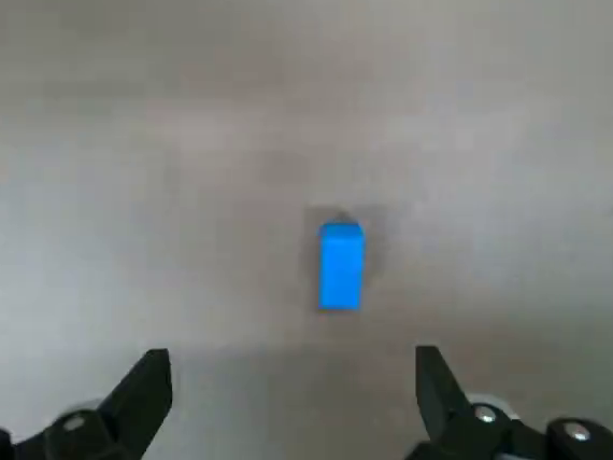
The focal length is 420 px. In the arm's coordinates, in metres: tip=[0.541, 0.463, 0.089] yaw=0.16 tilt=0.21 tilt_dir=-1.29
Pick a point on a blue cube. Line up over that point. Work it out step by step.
Blue cube: at (341, 264)
Going straight down, the gripper lands at: (301, 256)
Offset right in the picture ≈ 0.020 m
Offset up in the picture ≈ 0.007 m
Picture right, in the arm's axes = (cos(yaw), sin(yaw)) = (cos(0.16), sin(0.16)) = (0.987, 0.159)
Picture up, in the arm's axes = (-sin(yaw), cos(yaw)) = (-0.159, 0.987)
Move = offset right * picture right + offset up * picture up = 0.020 * (0.987, 0.159) + 0.007 * (-0.159, 0.987) = (0.019, 0.010) m
Target = tip + move = (0.541, 0.463) + (0.019, 0.010) = (0.560, 0.473) m
Length of the move = sqrt(0.019^2 + 0.010^2) = 0.021 m
Lined up before moving (within 0.02 m)? 0.021 >= 0.02, so no
